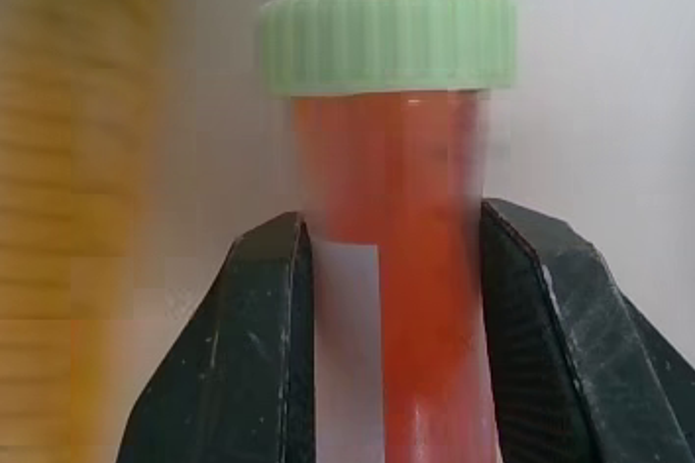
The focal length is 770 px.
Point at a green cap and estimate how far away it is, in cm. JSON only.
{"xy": [364, 40], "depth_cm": 8.6}
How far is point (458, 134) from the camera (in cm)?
9.1
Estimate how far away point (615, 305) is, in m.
0.071
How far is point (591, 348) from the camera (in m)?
0.067
